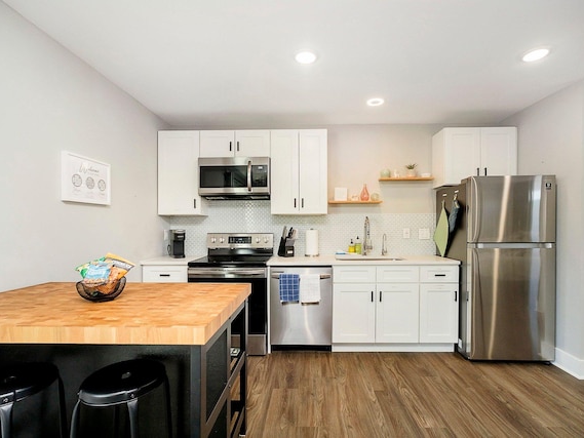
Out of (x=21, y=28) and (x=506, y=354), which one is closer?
(x=21, y=28)

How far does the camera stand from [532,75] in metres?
2.61

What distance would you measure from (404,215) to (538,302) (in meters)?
1.47

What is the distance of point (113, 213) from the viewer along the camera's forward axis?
2.58 metres

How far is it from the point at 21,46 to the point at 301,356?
315cm

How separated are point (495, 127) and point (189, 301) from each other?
11.9 feet

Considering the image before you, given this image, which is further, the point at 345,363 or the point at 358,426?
the point at 345,363

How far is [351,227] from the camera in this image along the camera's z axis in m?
3.81

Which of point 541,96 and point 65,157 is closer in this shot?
point 65,157

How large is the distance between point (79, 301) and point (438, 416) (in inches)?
89.4

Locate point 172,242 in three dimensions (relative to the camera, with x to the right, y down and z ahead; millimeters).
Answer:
(-1351, 267, 3499)

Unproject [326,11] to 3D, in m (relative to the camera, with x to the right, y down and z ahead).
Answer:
(0.19, -1.16, 1.77)

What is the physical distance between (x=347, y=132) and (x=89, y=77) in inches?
105

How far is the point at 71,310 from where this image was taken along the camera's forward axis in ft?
3.99

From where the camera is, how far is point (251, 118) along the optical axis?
3562 mm

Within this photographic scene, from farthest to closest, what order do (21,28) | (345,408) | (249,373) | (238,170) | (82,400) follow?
1. (238,170)
2. (249,373)
3. (345,408)
4. (21,28)
5. (82,400)

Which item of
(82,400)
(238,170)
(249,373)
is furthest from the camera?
(238,170)

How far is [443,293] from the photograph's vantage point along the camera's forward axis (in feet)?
10.5

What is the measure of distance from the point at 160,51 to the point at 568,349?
406 cm

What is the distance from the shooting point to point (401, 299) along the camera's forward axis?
10.5 ft

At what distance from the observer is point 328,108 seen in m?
3.27

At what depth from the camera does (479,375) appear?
2739 millimetres

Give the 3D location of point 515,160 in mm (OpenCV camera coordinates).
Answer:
(2374, -622, 3474)
